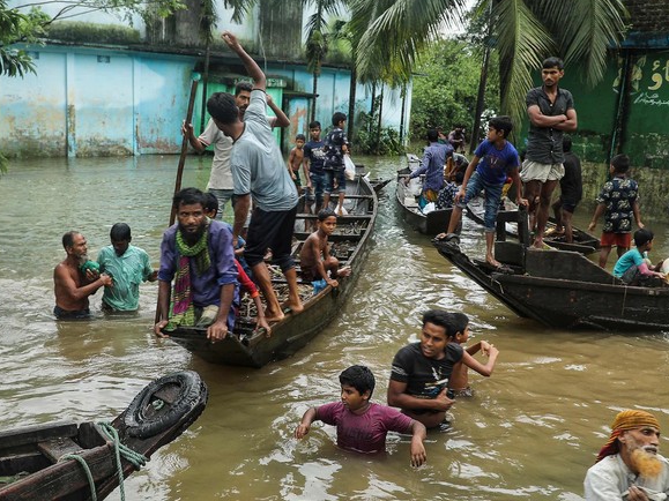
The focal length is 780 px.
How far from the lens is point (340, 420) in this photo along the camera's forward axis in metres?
5.24

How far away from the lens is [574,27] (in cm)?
1351

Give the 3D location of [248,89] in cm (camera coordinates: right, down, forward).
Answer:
(-84, -158, 766)

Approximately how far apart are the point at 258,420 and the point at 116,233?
2687 millimetres

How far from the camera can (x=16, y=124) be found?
838 inches

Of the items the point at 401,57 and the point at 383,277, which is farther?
the point at 401,57

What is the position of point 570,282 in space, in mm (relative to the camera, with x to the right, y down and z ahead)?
(2375, 323, 7994)

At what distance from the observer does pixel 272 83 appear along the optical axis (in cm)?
2551

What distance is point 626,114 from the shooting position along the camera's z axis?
15.5 m

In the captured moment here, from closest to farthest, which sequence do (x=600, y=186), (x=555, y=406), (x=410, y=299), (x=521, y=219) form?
(x=555, y=406)
(x=521, y=219)
(x=410, y=299)
(x=600, y=186)

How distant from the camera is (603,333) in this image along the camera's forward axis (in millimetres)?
8266

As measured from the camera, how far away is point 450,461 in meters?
5.40

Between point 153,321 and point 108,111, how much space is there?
16748 millimetres

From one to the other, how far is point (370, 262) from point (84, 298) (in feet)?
16.6

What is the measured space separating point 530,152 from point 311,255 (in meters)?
2.59

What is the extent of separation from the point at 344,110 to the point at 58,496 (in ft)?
89.6

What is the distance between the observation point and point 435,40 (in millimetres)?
14416

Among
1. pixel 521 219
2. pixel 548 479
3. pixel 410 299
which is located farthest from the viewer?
pixel 410 299

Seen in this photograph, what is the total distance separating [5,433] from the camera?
356 centimetres

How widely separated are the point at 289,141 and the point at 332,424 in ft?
73.9

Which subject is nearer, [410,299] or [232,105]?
[232,105]

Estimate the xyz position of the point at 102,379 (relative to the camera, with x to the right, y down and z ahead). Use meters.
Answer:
(-2.00, 1.11, 6.59)

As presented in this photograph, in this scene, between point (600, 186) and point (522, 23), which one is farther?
point (600, 186)
